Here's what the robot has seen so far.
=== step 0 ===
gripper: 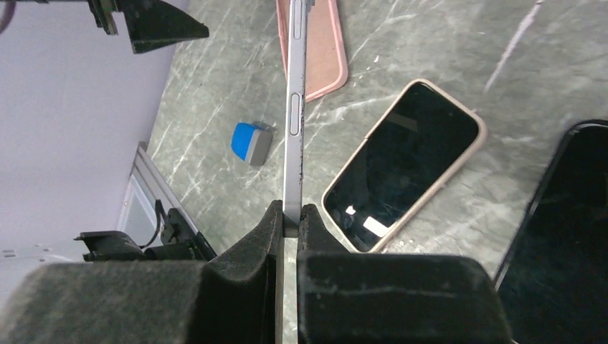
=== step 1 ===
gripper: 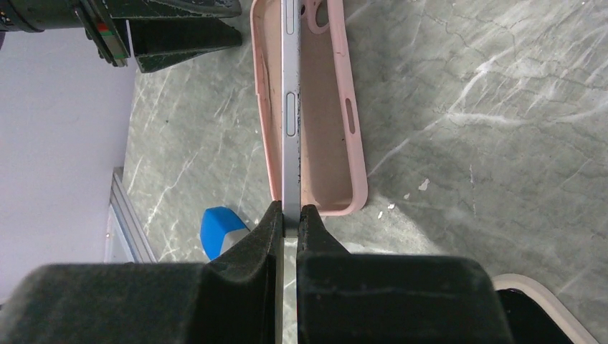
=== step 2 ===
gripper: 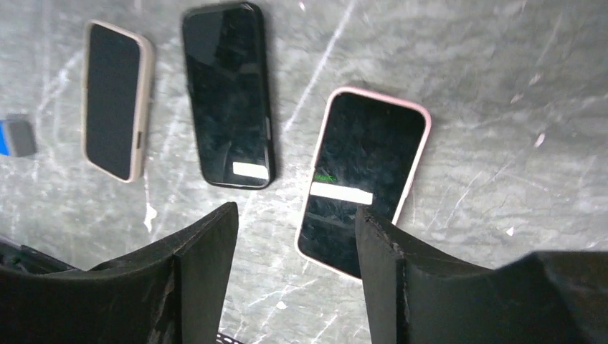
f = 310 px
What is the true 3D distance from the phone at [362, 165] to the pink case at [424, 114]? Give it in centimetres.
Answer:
Around 6 centimeters, point to point.
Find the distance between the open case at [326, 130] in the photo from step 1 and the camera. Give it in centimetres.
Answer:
The open case at [326, 130] in the photo from step 1 sits about 19 centimeters away.
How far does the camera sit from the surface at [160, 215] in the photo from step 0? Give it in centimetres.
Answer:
It's 54 centimeters away.
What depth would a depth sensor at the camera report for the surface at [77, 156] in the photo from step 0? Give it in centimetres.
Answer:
That's 57 centimeters.
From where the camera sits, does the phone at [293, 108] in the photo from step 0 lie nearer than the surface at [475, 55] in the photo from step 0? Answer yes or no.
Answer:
yes
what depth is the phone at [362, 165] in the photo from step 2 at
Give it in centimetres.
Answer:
Roughly 24 centimeters.
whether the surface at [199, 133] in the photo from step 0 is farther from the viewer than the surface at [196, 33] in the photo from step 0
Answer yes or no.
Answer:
yes
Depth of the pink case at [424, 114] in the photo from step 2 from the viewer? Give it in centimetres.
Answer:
Close to 21 centimeters.
